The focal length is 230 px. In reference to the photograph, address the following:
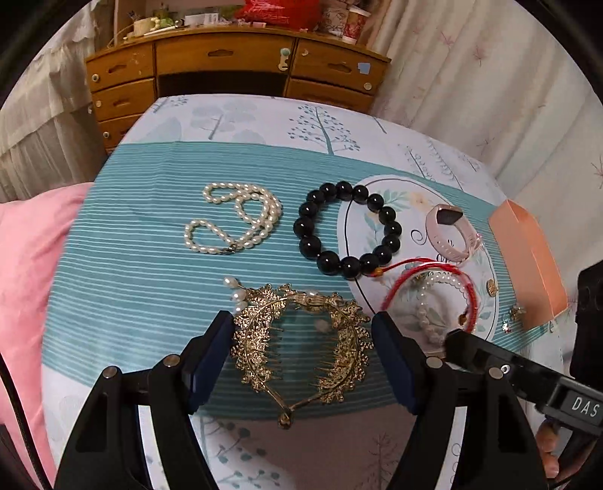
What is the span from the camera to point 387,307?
0.502 feet

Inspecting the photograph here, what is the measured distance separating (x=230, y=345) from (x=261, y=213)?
0.09m

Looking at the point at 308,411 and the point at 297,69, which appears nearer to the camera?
the point at 308,411

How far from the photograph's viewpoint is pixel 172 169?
175 mm

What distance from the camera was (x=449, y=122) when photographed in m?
0.48

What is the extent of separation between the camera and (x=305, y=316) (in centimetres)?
13.4

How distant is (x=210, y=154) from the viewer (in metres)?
0.19

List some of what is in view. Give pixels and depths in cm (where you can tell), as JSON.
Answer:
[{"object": "gold hair comb", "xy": [302, 339], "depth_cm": 12.8}, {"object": "black bead bracelet", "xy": [347, 226]}, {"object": "pearl necklace", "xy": [274, 212]}, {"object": "orange box", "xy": [528, 260]}, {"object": "bed", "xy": [143, 264], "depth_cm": 13.0}]

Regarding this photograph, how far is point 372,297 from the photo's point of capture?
15.5 cm

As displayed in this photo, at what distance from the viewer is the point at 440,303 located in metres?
0.16

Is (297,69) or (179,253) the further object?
(297,69)

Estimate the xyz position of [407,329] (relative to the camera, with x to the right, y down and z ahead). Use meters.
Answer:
(0.076, 0.053, 0.147)

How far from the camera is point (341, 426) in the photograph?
0.11 metres

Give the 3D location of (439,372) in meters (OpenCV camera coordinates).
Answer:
(0.050, 0.042, 0.065)

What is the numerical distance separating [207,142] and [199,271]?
5.61 inches

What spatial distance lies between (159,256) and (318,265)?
108mm

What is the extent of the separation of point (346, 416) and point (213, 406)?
0.08 meters

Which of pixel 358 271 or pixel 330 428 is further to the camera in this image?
pixel 358 271
